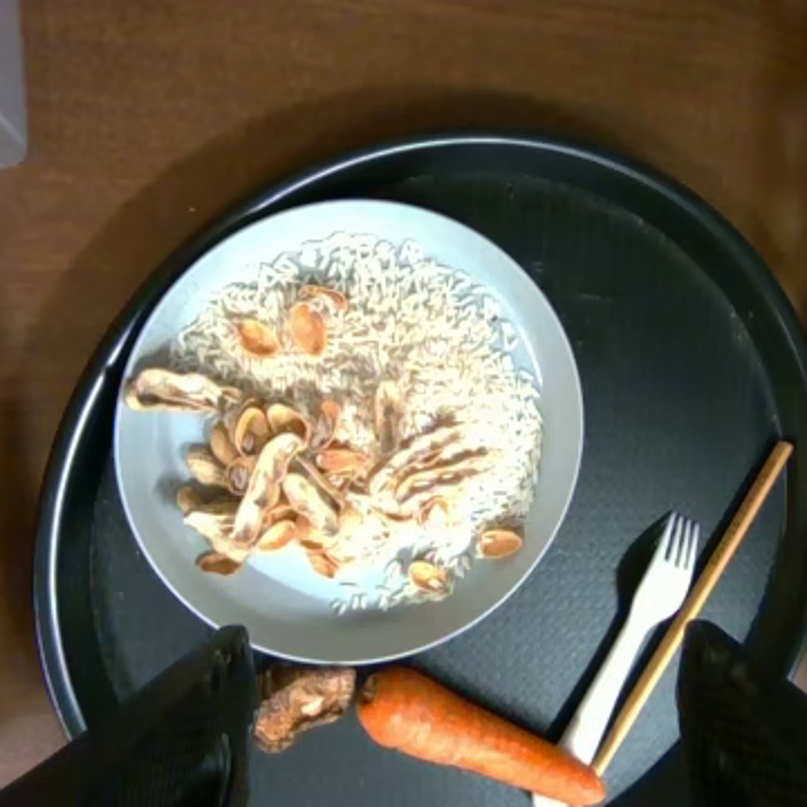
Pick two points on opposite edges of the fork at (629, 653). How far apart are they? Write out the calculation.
Physical size: about 12.9 cm
Endpoints: (579, 758), (693, 522)
Apparent size = sqrt((693 - 579)^2 + (758 - 522)^2) = 262 px
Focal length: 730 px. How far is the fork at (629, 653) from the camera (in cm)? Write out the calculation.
Distance from the camera = focal length * physical size / apparent size = 730 * 12.9 / 262 = 35.9 cm
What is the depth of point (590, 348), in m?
0.34
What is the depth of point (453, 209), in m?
0.31
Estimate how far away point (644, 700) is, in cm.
37.4
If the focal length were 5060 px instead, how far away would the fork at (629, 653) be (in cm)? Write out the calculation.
Distance from the camera = focal length * physical size / apparent size = 5060 * 12.9 / 262 = 249.1 cm
